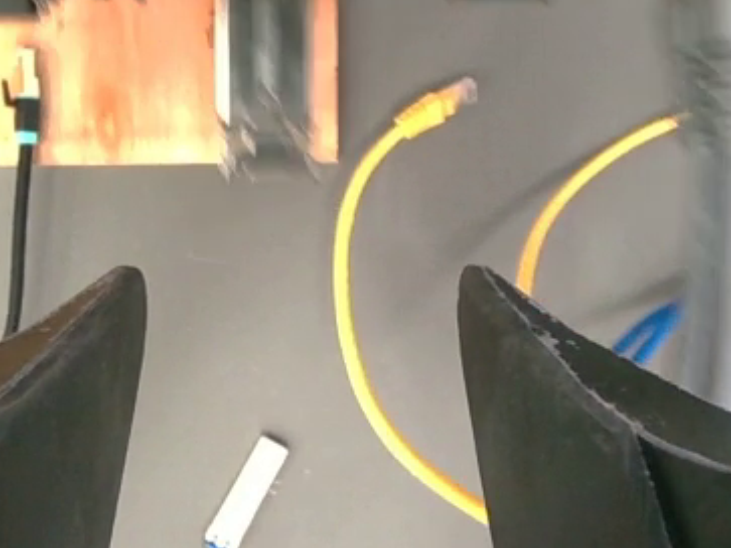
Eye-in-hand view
fingertips to the brown board at 127,63 along approach axis ... 7.8 inches.
the brown board at 127,63 lateral displacement ... Left: 3.4 inches.
